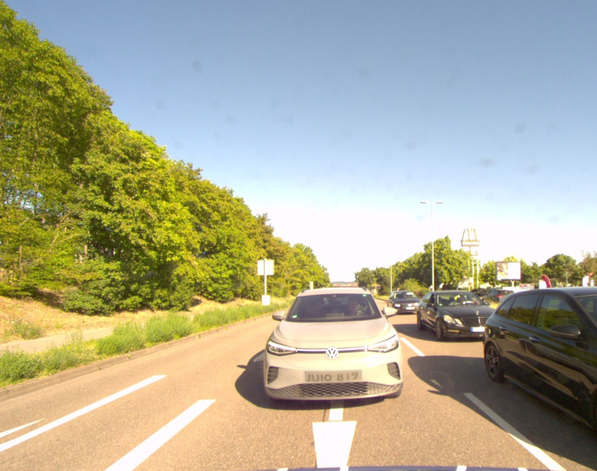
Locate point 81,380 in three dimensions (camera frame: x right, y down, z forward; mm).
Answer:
(-4379, 3006, 7402)

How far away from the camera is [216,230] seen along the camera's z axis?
101 feet

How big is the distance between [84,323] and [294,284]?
59610mm

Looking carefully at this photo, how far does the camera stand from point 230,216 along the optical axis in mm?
32258

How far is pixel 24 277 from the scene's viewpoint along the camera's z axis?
1464cm

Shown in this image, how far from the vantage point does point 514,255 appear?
63.6 m

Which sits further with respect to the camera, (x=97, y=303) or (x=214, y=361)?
(x=97, y=303)

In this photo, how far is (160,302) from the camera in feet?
66.3

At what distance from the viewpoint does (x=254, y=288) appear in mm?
39581

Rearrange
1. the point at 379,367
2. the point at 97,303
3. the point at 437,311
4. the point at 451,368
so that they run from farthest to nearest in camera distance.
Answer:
the point at 97,303
the point at 437,311
the point at 451,368
the point at 379,367

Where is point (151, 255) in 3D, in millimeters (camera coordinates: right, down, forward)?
(-6161, 983, 15980)

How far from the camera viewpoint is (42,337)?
461 inches

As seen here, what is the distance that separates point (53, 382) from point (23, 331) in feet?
20.3

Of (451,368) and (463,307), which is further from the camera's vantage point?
(463,307)

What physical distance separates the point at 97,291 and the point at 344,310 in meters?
13.6

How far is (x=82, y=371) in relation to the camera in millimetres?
7559

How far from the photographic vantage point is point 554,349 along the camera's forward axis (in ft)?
10.4

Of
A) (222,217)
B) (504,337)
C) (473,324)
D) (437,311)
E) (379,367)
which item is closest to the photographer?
(379,367)

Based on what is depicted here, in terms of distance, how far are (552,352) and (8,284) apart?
1761 centimetres

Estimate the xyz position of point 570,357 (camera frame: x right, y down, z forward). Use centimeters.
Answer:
(272, 119, 298)

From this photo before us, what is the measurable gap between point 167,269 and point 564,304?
20.2 m

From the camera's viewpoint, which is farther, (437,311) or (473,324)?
(437,311)

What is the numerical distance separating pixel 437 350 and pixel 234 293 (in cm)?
2642
